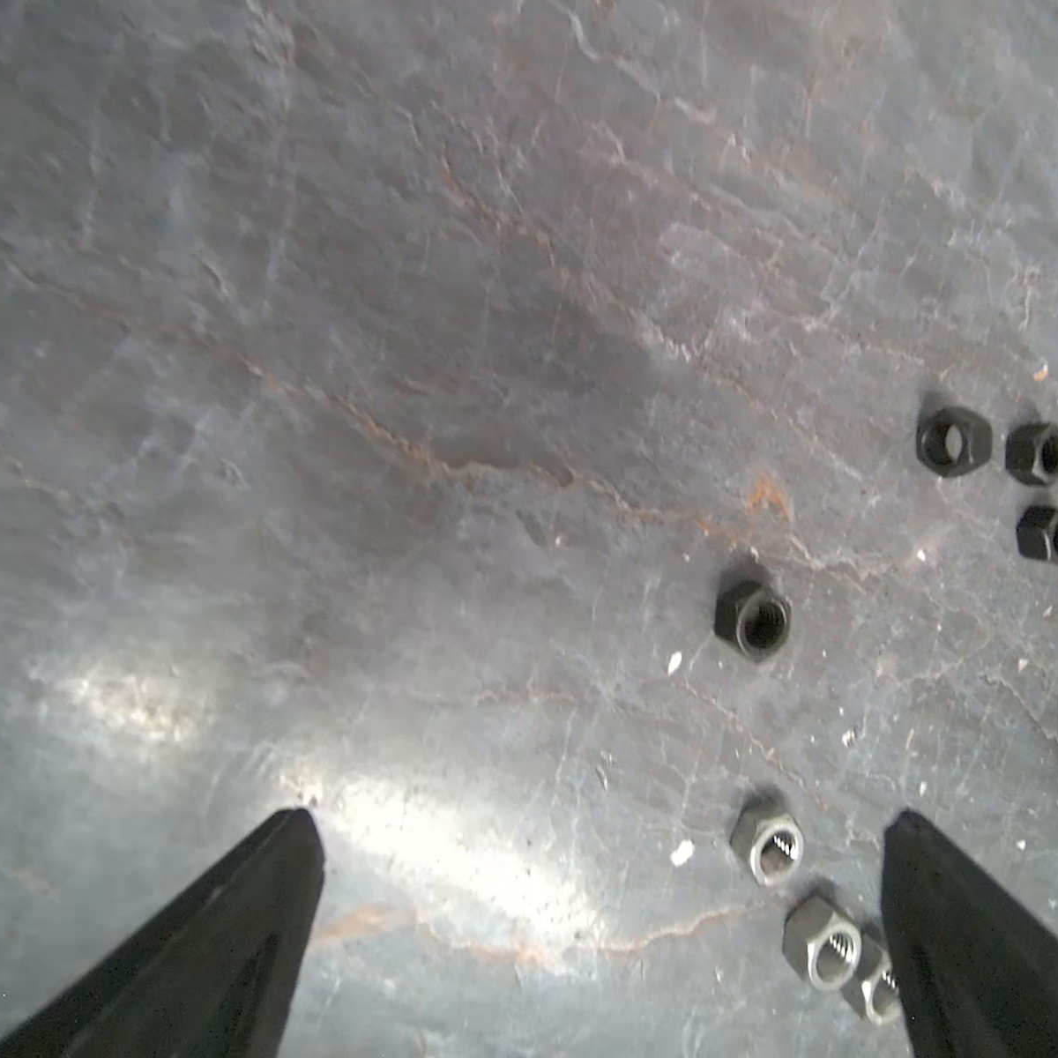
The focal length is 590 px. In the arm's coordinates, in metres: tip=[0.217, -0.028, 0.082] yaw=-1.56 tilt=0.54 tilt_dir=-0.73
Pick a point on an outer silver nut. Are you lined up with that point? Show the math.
Outer silver nut: at (821, 938)
Going straight down, the gripper lands at: (484, 688)
Error right in the image ≈ 0.110 m
Error up in the image ≈ -0.093 m
Image right, in the arm's axes = (cos(yaw), sin(yaw)) = (cos(-1.56), sin(-1.56)) = (0.011, -1.000)
Image up, in the arm's axes = (-sin(yaw), cos(yaw)) = (1.000, 0.011)
Move = error right × image right + error up × image up = 0.110 × (0.011, -1.000) + (-0.093) × (1.000, 0.011) = (-0.092, -0.111) m
Target = tip + move = (0.217, -0.028) + (-0.092, -0.111) = (0.125, -0.139) m
Length of the move = √((-0.092)² + (-0.111)²) = 0.144 m
Lined up (within 0.02 m)? 0.144 ≥ 0.02, so no
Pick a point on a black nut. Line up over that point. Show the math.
Black nut: at (956, 435)
Going straight down, the gripper lands at: (484, 688)
Error right in the image ≈ 0.171 m
Error up in the image ≈ 0.066 m
Image right, in the arm's axes = (cos(yaw), sin(yaw)) = (cos(-1.56), sin(-1.56)) = (0.011, -1.000)
Image up, in the arm's axes = (-sin(yaw), cos(yaw)) = (1.000, 0.011)
Move = error right × image right + error up × image up = 0.171 × (0.011, -1.000) + 0.066 × (1.000, 0.011) = (0.068, -0.170) m
Target = tip + move = (0.217, -0.028) + (0.068, -0.170) = (0.285, -0.198) m
Length of the move = √(0.068² + (-0.170)²) = 0.183 m
Lined up already (within 0.02 m)? 0.183 ≥ 0.02, so no
